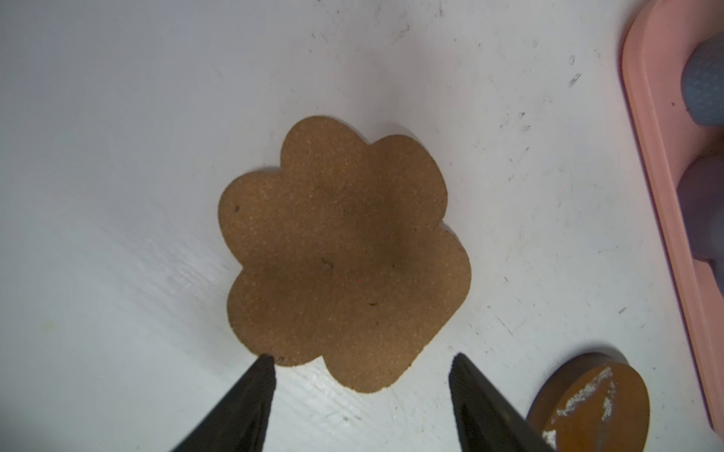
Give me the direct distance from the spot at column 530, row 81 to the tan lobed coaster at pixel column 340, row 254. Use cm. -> 14.4cm
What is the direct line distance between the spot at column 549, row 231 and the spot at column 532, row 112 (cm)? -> 7.0cm
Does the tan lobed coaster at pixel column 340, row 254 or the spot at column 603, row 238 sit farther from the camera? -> the spot at column 603, row 238
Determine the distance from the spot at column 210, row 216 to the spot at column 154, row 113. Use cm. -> 4.2cm
